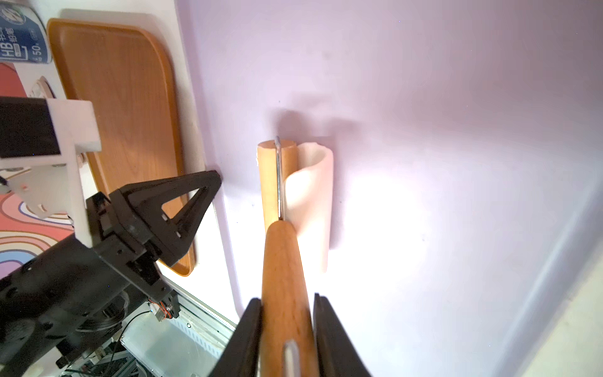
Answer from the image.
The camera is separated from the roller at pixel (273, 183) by 15.1 cm.
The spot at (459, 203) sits 13.3 cm from the camera.
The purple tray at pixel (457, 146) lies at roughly 12.4 cm from the camera.
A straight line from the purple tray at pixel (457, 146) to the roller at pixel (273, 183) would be 11.6 cm long.
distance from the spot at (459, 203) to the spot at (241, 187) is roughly 17.9 cm
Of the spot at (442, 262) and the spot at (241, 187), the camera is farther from the spot at (241, 187).
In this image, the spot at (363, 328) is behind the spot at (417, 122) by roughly 8.1 cm.
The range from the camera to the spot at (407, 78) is 12.3 cm.
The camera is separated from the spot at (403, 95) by 12.7 cm.
